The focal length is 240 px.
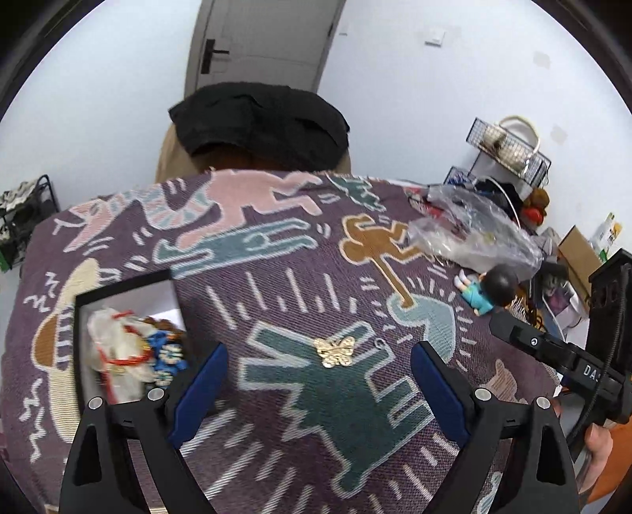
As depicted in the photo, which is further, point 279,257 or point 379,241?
point 379,241

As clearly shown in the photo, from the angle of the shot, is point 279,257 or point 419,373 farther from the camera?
point 279,257

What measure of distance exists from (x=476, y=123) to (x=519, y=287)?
519 mm

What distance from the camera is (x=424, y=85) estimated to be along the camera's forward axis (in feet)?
2.41

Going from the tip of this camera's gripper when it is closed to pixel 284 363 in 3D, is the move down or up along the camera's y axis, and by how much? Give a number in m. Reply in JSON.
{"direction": "down", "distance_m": 0.047}

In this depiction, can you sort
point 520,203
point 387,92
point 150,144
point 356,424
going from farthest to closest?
1. point 150,144
2. point 387,92
3. point 520,203
4. point 356,424

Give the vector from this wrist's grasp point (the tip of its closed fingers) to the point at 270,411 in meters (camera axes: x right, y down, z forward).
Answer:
(-0.040, 0.080, 0.048)

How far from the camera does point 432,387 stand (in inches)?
3.42

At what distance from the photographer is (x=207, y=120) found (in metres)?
0.42

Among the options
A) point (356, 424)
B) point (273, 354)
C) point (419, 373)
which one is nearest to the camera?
point (419, 373)

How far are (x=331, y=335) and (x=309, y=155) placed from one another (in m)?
0.48

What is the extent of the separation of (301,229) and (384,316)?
0.561ft

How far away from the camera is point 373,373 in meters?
0.23

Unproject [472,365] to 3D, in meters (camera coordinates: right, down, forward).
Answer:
(0.200, 0.118, 0.253)

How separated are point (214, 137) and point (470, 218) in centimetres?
55.5

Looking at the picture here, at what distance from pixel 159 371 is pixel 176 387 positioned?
103mm

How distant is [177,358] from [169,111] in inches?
24.44

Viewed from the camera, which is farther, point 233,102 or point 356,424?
point 233,102

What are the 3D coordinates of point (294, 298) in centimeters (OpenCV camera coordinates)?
(-2.6, 2.6, 26.7)

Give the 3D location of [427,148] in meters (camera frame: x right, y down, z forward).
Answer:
(0.464, -0.535, 0.853)

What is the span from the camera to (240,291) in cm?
25.4

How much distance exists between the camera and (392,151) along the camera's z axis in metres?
1.02

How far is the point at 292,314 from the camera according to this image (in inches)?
9.92

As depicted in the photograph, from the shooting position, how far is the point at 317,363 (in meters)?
0.22

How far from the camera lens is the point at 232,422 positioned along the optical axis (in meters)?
0.16

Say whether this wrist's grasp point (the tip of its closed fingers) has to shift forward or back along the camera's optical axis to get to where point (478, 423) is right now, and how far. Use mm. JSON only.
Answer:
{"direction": "back", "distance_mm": 77}

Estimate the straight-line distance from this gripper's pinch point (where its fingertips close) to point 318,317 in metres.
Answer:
0.13
